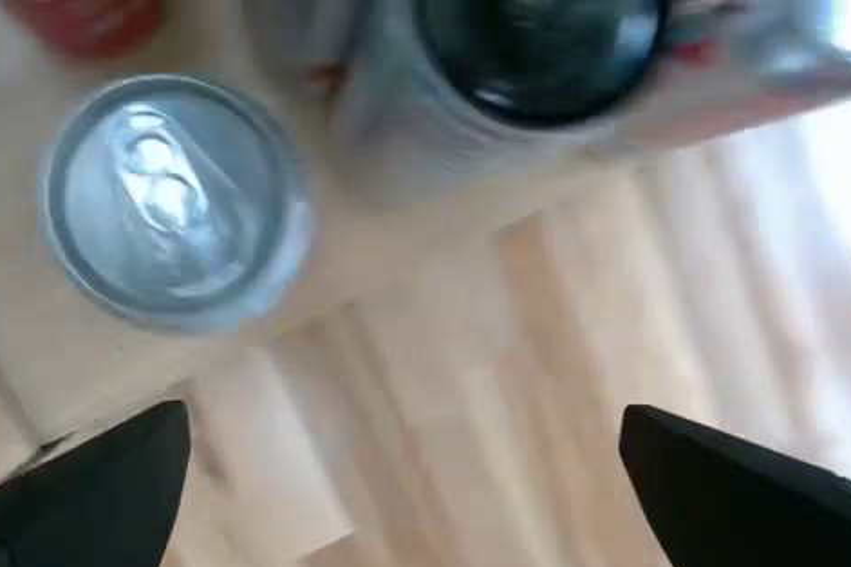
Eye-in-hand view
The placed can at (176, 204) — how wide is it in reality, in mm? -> 59 millimeters
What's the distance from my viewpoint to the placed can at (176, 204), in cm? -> 13.1 centimeters
